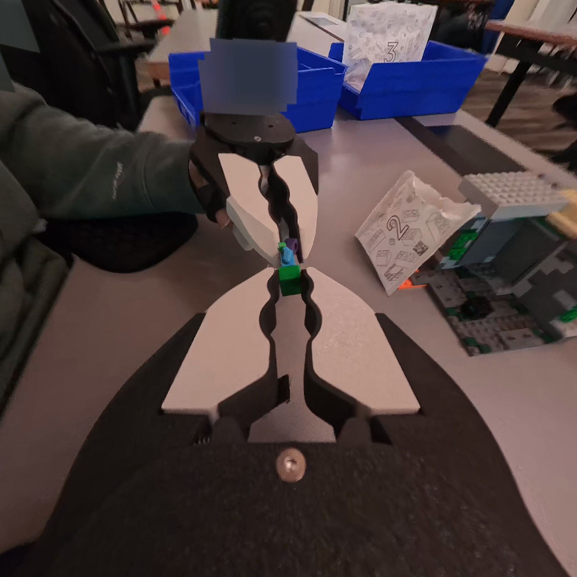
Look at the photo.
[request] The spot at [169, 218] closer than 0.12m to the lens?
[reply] no
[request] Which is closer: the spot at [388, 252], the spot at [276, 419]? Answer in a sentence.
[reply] Comparing the spot at [388, 252] with the spot at [276, 419], the nearer to the camera is the spot at [276, 419].
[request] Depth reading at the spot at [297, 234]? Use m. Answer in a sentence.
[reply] Looking through the camera, the spot at [297, 234] is about 0.168m away.
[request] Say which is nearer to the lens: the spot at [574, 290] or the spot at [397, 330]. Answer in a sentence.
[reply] Comparing the spot at [574, 290] and the spot at [397, 330], the smaller distance from the camera belongs to the spot at [397, 330].
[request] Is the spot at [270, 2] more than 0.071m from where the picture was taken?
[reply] yes
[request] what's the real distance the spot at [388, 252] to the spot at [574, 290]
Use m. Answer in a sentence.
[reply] Taking depth into account, the spot at [388, 252] and the spot at [574, 290] are 0.149m apart.
